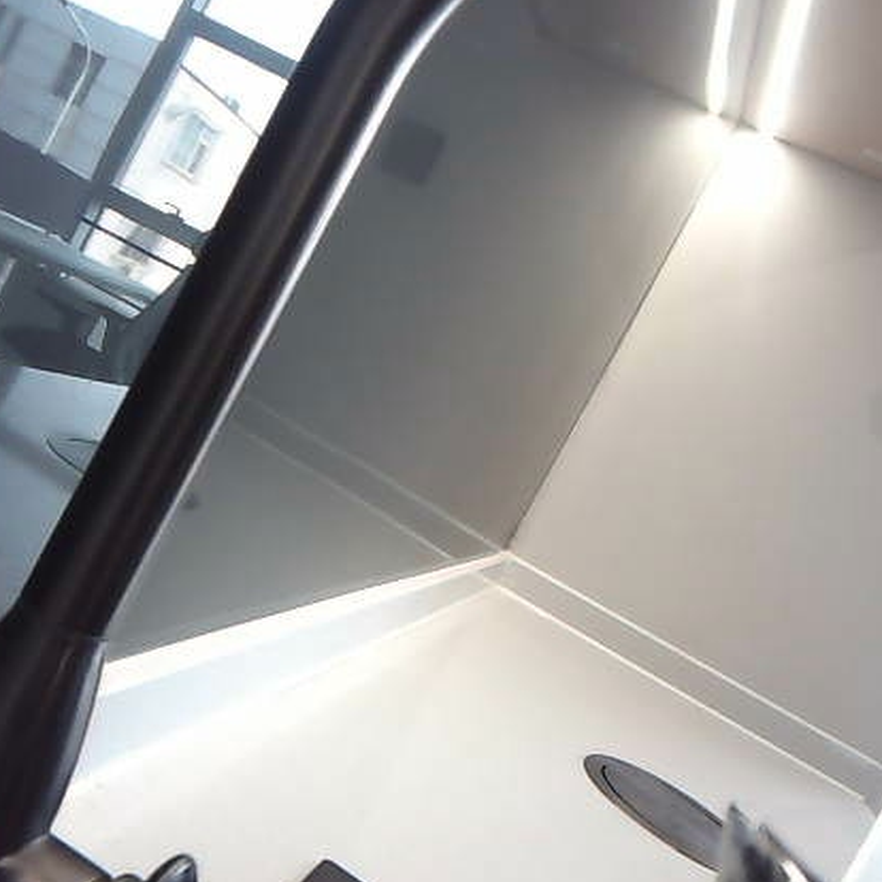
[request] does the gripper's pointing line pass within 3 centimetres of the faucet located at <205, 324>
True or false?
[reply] False.
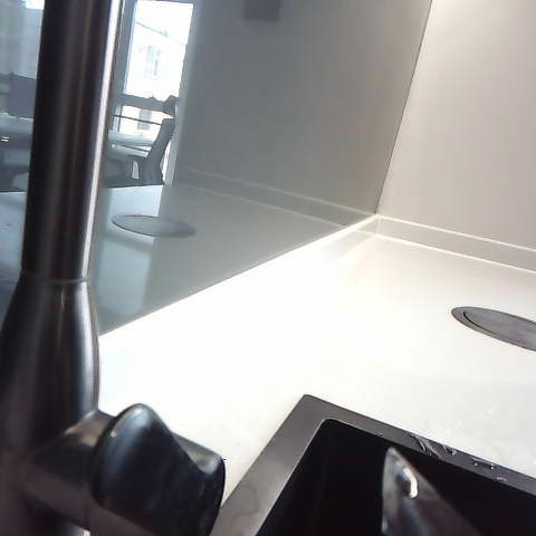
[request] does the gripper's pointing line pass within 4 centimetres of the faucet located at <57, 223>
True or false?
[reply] False.
